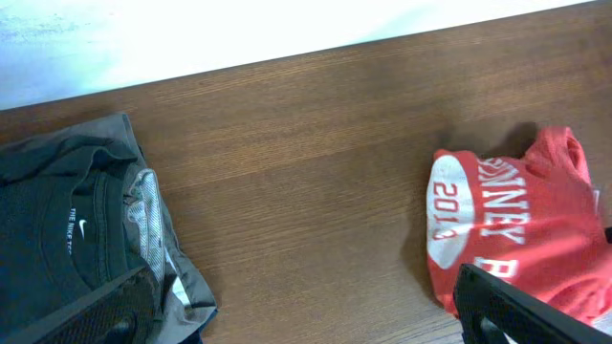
Prompt: would 20 inches of forward travel leave the gripper short of the cloth located at (514, 221)
Options: No | Yes
Response: No

Prompt: how far the black garment located at (64, 253) from gripper fingers
Options: 12 inches | 7 inches | 19 inches
Response: 12 inches

Prompt: Do you need to move left to be aligned with the cloth located at (514, 221)?
Options: Yes | No
Response: No

